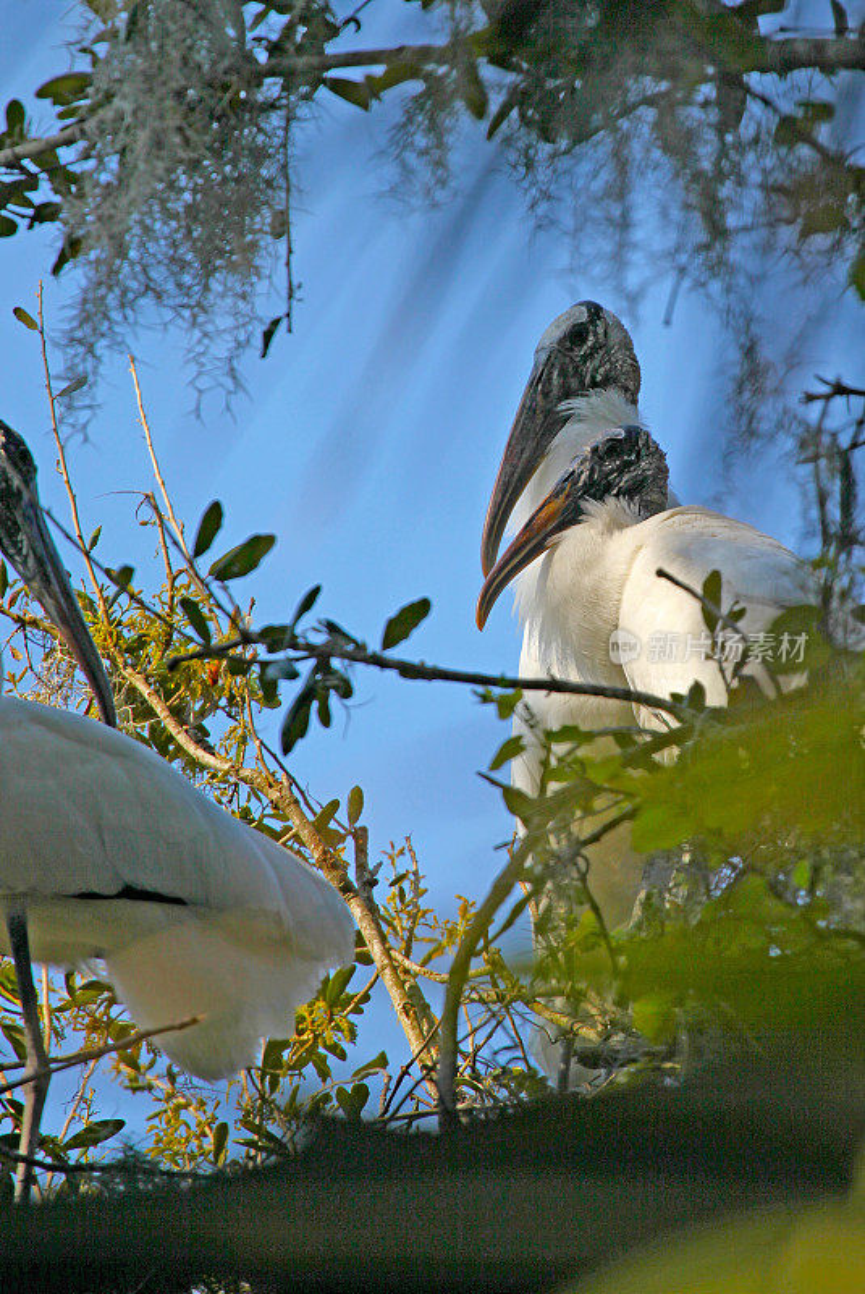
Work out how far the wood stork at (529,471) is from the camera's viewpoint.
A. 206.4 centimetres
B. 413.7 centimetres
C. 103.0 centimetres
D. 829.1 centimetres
A
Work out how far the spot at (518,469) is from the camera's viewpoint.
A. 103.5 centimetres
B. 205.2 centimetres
B
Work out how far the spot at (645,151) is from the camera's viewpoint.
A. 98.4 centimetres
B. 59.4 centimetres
A
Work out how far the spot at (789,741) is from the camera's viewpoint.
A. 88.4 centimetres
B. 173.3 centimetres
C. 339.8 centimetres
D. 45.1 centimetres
A
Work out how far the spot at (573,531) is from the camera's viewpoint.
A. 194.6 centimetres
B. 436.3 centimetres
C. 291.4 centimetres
A
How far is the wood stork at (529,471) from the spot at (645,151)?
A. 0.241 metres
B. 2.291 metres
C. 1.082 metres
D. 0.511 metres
C
